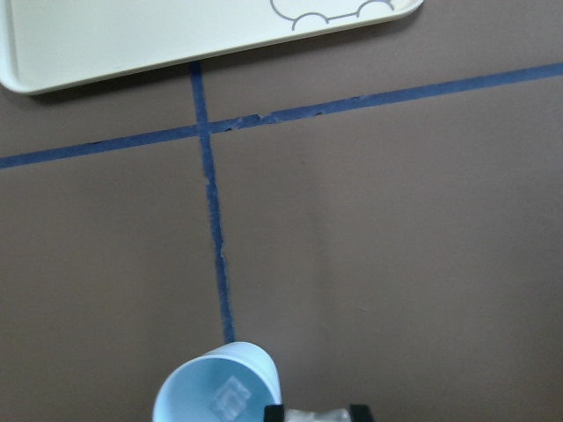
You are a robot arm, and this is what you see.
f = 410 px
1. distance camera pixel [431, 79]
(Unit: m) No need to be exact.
approx. 0.33 meters
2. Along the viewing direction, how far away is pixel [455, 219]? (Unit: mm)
approx. 318 millimeters
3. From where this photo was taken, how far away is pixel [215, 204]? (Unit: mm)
approx. 336 millimeters
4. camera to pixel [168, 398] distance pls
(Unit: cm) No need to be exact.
approx. 25 centimeters
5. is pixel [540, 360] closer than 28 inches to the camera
yes
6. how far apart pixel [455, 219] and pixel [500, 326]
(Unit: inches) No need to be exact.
approx. 3 inches
